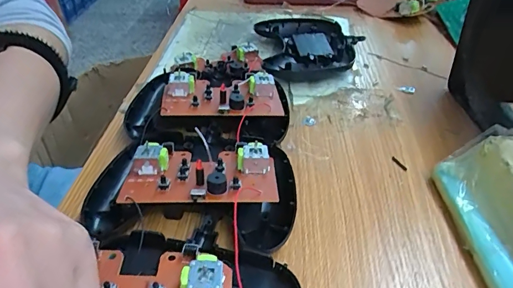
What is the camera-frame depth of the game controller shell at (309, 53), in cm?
42.4
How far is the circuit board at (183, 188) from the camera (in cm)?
24.8
